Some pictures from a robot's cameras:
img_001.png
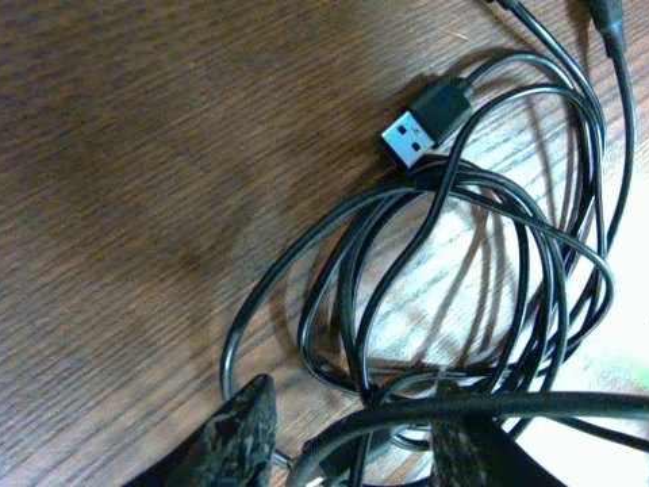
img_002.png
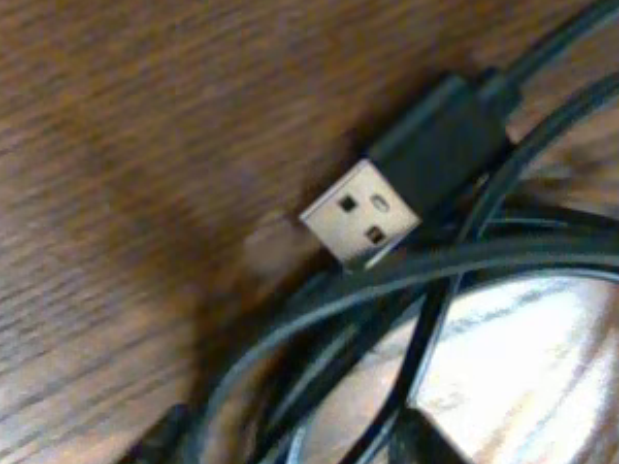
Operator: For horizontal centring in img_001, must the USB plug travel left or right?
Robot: left
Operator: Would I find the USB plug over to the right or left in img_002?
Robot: right
